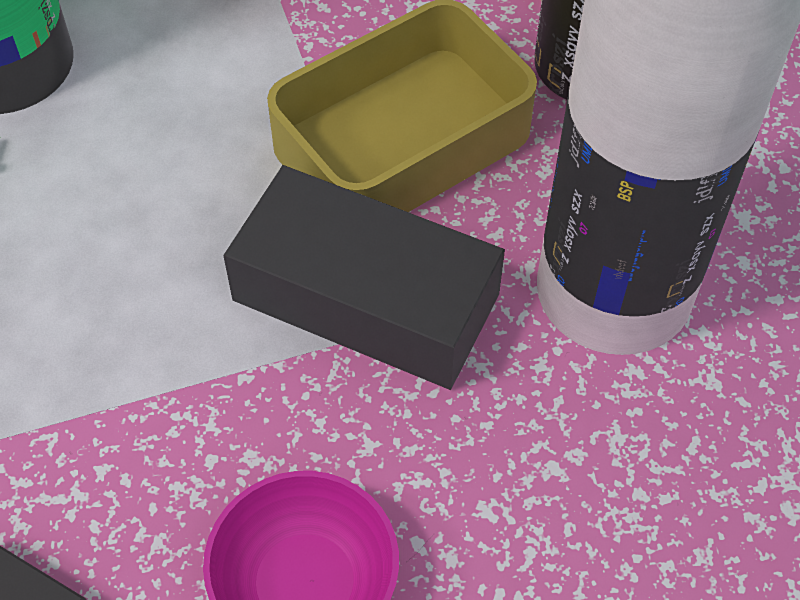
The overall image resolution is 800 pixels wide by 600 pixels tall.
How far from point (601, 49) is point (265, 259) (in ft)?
0.741

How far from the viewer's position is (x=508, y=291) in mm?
713

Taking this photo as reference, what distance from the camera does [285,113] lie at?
757 mm

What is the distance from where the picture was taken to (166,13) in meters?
0.826

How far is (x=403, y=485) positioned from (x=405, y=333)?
0.255 ft

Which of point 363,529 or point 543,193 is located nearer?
point 363,529

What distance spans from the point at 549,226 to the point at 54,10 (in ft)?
1.084

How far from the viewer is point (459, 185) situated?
75.2cm

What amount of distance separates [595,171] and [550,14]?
19.6 cm

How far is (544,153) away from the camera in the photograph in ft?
2.511

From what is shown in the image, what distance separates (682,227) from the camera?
593 mm

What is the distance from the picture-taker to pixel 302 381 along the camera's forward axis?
682 mm

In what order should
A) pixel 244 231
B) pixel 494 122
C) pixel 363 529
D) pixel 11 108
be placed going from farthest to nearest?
pixel 11 108, pixel 494 122, pixel 244 231, pixel 363 529

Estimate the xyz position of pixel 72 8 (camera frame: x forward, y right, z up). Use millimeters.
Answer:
(828, -213, 190)

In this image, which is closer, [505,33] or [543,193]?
[543,193]

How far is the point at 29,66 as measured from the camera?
2.492ft

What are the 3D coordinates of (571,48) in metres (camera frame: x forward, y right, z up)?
(0.744, 0.100, 0.147)
